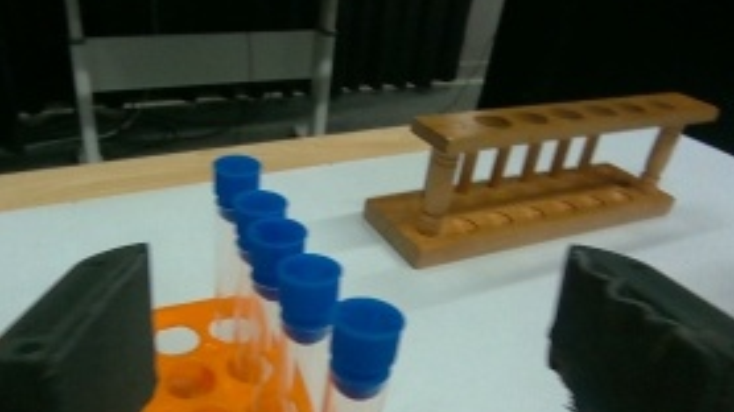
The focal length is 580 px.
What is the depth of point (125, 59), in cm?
164.1
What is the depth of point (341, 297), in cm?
32.8
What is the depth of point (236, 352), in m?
0.209
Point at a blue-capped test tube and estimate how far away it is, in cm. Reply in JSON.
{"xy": [310, 270], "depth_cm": 14.9}
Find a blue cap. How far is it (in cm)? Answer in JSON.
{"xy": [368, 320], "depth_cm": 10.8}
